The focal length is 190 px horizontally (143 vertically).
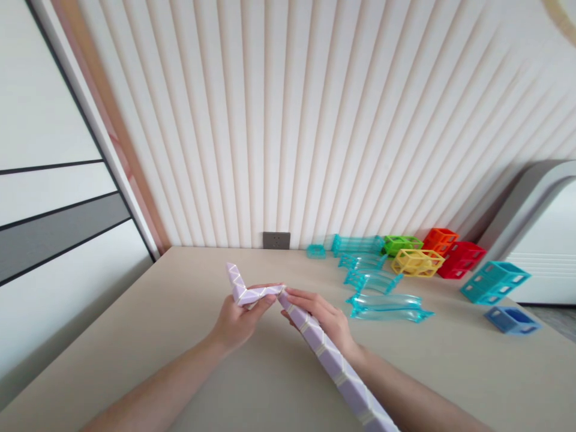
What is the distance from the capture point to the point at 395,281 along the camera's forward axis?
45.0 cm

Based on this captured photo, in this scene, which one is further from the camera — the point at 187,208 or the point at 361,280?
the point at 187,208

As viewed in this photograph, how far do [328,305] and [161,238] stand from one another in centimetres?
59.7

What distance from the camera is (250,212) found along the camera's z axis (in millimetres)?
551

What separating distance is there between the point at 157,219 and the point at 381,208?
0.69 m

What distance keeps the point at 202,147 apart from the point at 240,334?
48.9 centimetres

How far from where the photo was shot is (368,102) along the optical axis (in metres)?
0.37

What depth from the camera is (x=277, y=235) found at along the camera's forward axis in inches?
23.71

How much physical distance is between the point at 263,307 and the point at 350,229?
16.03 inches

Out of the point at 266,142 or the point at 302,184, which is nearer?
the point at 266,142

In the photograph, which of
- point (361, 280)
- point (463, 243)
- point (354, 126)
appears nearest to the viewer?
point (354, 126)

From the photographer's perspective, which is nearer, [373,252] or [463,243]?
[463,243]

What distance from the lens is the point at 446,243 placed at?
0.58 meters

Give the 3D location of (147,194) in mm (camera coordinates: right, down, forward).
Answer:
(-401, -83, 511)

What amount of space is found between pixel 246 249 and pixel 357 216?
1.280 feet

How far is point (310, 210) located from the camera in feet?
1.81

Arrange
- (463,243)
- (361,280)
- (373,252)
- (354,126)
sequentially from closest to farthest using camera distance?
1. (354,126)
2. (361,280)
3. (463,243)
4. (373,252)

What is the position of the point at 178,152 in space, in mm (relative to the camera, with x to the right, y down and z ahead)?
(-267, -203, 435)

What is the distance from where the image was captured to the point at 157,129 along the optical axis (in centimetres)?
39.7

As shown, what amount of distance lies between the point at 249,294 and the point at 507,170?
2.321 ft

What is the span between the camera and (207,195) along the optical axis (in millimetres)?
513

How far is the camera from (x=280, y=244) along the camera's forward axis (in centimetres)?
62.5

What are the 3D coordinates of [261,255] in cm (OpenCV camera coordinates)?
(-8.4, 16.7, 59.9)
